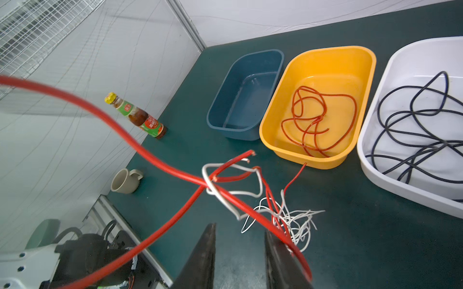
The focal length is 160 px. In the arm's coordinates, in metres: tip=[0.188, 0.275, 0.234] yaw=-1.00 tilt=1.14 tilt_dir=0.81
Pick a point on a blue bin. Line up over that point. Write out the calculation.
Blue bin: pixel (240, 103)
Where the gripper would land: (300, 254)
Error right in the picture ≈ -0.096 m
Error up in the picture ≈ 0.359 m
Picture right, in the arm's axes = (cos(yaw), sin(yaw)) = (cos(-1.00), sin(-1.00)) = (0.540, -0.841)
Picture up, in the arm's axes = (-sin(yaw), cos(yaw)) = (0.841, 0.540)
Move = error right × picture right + error up × picture up = -0.096 × (0.540, -0.841) + 0.359 × (0.841, 0.540) = (0.250, 0.275) m
New position = tip + move = (0.188, 0.275) + (0.250, 0.275) = (0.438, 0.550) m
Length of the move = √(0.250² + 0.275²) = 0.372 m
Lined up before moving (within 0.02 m)? 0.372 ≥ 0.02, so no
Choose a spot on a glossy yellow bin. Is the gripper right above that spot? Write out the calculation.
Glossy yellow bin: pixel (336, 70)
Where the gripper would land: (300, 254)
Error right in the picture ≈ 0.157 m
Error up in the picture ≈ 0.334 m
Picture right, in the arm's axes = (cos(yaw), sin(yaw)) = (cos(-1.00), sin(-1.00)) = (0.540, -0.841)
Picture up, in the arm's axes = (-sin(yaw), cos(yaw)) = (0.841, 0.540)
Move = error right × picture right + error up × picture up = 0.157 × (0.540, -0.841) + 0.334 × (0.841, 0.540) = (0.366, 0.048) m
New position = tip + move = (0.188, 0.275) + (0.366, 0.048) = (0.554, 0.323) m
Length of the move = √(0.366² + 0.048²) = 0.369 m
Lined up (within 0.02 m)? 0.369 ≥ 0.02, so no
